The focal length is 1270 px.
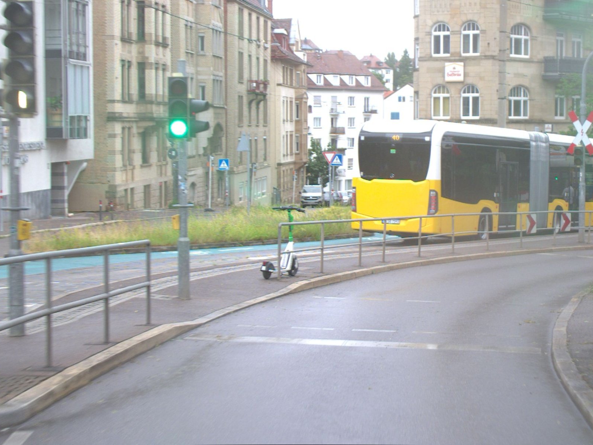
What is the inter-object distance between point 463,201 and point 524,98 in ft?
121

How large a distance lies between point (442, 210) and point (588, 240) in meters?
7.38

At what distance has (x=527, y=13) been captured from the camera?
2685 inches

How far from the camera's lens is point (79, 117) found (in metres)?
53.6

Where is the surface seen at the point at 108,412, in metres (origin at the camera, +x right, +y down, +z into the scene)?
(-1.26, 1.26, 8.47)

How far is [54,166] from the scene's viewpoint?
53.3 m

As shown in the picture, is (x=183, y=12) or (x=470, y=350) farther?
(x=183, y=12)

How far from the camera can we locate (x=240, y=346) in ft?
40.9

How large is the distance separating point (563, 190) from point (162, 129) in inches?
1403

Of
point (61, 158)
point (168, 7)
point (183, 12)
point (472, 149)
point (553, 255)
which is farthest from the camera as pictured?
point (183, 12)

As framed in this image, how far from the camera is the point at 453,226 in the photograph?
3314 centimetres

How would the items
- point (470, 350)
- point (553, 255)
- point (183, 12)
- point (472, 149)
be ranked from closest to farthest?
point (470, 350) → point (553, 255) → point (472, 149) → point (183, 12)

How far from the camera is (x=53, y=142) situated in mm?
53221

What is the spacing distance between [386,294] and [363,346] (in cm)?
671

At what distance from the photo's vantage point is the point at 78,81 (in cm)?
5344

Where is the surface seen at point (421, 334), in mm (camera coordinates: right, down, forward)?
(1367, 1208, 13839)

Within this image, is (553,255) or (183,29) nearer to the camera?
(553,255)

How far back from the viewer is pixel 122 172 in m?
64.4

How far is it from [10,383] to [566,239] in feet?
88.8

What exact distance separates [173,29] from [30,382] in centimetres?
6214

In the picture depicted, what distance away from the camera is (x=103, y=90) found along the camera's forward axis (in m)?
60.1

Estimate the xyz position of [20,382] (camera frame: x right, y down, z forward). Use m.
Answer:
(-1.92, 1.11, 8.83)
